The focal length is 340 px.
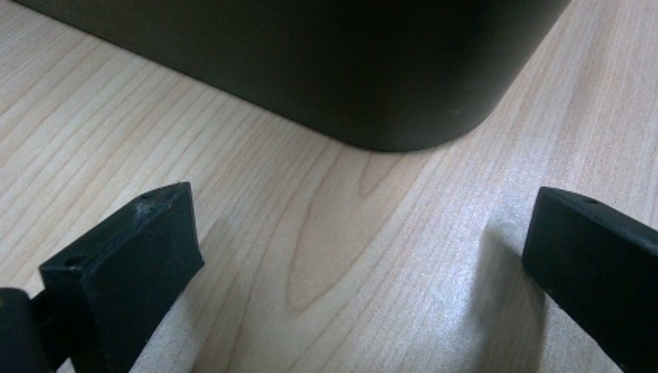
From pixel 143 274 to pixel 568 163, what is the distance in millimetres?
124

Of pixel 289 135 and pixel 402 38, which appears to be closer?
pixel 402 38

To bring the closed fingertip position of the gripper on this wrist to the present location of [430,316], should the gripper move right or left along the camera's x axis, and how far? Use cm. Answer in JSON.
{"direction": "right", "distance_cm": 1.7}

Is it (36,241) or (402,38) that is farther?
(36,241)

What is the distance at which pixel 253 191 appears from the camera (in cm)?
10.4

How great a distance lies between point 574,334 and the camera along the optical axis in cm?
8.7

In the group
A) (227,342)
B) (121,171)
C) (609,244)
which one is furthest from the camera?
(121,171)

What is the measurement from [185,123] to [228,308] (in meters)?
0.06

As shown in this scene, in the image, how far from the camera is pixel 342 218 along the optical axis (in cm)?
10.1

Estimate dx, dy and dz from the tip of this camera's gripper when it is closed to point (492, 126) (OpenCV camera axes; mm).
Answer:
(46, -28, 1)

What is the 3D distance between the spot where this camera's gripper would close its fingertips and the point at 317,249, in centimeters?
2.4

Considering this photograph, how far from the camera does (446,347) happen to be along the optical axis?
0.09m

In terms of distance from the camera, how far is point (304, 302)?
0.09m

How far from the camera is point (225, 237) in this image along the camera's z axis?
0.321 feet

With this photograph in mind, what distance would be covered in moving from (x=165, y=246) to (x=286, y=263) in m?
0.03

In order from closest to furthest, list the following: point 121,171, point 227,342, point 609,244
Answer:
point 609,244
point 227,342
point 121,171

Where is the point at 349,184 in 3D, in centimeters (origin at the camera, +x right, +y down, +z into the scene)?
(0.6, -0.1, 10.5)

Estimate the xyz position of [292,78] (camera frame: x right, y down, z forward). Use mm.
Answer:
(-10, -30, 93)

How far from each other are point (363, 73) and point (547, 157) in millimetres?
72

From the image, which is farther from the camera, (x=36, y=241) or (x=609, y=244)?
(x=36, y=241)

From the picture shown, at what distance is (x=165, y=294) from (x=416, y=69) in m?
0.07

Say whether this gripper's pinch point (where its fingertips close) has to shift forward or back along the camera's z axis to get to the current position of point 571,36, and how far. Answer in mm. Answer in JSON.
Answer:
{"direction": "forward", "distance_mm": 19}

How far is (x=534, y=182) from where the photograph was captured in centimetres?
10.6

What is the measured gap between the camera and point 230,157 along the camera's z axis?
0.357 ft

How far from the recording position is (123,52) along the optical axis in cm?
12.8

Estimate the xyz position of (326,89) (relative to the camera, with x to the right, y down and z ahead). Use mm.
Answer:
(-1, -26, 90)

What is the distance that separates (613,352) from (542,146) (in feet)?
0.22
